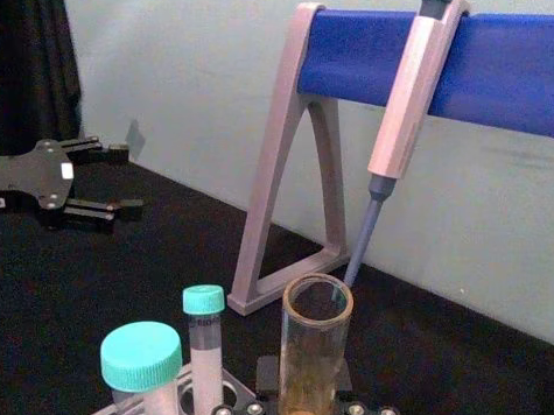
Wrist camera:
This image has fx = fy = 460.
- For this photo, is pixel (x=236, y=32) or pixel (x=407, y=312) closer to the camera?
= pixel (x=407, y=312)
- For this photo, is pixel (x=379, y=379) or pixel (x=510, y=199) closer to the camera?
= pixel (x=379, y=379)
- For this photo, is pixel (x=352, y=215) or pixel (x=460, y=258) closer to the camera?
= pixel (x=460, y=258)
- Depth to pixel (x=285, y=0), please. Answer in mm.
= 531
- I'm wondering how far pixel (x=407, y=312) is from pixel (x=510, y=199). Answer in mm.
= 142
